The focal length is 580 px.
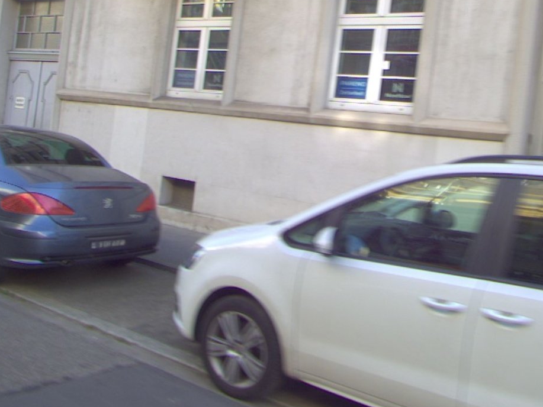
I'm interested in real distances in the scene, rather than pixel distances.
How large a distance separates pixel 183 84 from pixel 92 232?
4.71m

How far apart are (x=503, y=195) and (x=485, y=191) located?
0.14 m

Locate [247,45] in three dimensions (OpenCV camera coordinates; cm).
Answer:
(-35, -234, 889)

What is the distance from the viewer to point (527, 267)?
9.31 ft

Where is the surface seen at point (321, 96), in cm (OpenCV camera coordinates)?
(71, -145, 806)

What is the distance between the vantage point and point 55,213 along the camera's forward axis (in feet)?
18.4

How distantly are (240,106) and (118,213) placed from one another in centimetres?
339

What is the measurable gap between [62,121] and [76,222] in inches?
252

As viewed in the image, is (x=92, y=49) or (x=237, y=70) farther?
(x=92, y=49)

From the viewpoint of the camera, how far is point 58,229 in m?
5.59

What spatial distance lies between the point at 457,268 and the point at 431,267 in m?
0.23

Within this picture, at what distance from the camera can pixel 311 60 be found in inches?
324

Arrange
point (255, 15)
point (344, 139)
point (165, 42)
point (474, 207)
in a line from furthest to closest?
point (165, 42) > point (255, 15) > point (344, 139) > point (474, 207)

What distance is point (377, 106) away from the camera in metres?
7.75

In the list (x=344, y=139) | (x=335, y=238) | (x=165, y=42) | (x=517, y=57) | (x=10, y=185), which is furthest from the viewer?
(x=165, y=42)

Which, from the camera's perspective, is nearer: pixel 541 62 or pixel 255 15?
pixel 541 62

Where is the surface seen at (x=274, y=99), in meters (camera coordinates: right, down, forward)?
(0.06, -1.48, 8.58)

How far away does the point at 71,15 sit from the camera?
11.4 metres

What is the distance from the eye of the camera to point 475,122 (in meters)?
6.77

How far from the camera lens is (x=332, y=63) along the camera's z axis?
26.6ft

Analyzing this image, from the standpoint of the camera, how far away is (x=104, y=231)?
588 cm

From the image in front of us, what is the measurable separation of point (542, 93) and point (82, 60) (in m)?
8.22

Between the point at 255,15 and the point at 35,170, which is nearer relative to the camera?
the point at 35,170
